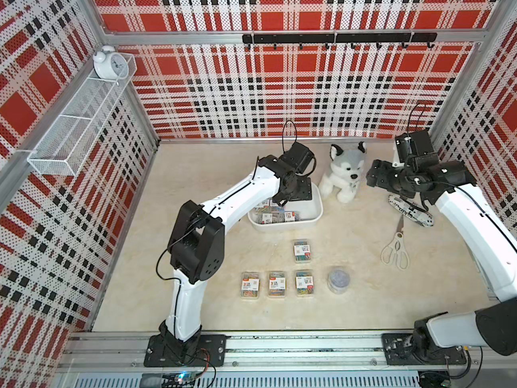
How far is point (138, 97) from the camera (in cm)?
110.0
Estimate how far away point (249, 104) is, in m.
1.161
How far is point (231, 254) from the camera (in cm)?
92.1
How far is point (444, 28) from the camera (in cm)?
91.8
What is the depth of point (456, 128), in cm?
111.6
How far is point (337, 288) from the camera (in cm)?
82.2
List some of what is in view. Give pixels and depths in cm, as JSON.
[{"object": "square paper clip box", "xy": [304, 280], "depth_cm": 84.4}, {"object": "paper clip box", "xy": [277, 279], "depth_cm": 84.6}, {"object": "paper clip box", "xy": [251, 280], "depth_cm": 84.7}, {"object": "round clear paper clip jar", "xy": [338, 280], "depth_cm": 84.2}, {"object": "white wire mesh shelf", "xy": [63, 149], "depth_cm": 69.6}, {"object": "white handled scissors", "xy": [397, 249], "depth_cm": 92.3}]
